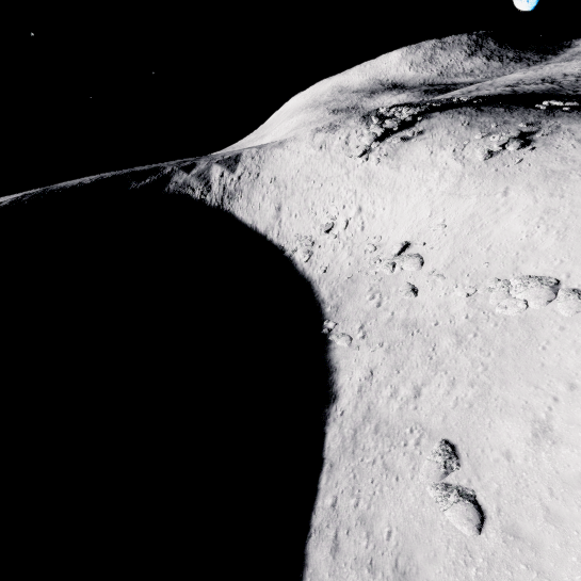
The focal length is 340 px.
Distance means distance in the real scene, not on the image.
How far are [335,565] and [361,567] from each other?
824mm

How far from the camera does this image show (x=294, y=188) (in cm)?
3979

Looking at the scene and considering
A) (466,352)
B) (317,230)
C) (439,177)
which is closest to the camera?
(466,352)

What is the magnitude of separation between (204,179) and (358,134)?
21.3 m

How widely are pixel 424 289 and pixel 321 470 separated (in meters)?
13.6

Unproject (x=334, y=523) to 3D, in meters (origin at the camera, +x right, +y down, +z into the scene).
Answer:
(1.46, 7.76, 11.52)

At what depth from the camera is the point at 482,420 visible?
501 inches

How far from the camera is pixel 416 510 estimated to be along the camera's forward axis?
1082cm

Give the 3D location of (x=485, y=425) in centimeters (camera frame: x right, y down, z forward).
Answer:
(702, 484, 1246)

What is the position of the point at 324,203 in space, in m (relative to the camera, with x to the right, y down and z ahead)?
(3.66, -9.41, 36.36)

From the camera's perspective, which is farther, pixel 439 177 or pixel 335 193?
pixel 335 193

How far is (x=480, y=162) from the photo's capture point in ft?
95.0

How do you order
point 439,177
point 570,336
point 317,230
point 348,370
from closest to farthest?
1. point 570,336
2. point 348,370
3. point 439,177
4. point 317,230

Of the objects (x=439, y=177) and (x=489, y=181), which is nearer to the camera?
(x=489, y=181)

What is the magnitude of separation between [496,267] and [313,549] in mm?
17584

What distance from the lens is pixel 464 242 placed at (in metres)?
23.7

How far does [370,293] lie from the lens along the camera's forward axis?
987 inches

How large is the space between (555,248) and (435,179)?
1428 cm

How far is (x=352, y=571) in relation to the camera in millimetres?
9919

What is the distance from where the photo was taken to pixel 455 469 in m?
11.5

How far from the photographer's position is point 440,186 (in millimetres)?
29549

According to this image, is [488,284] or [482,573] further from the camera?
[488,284]

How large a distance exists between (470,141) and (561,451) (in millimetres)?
29735
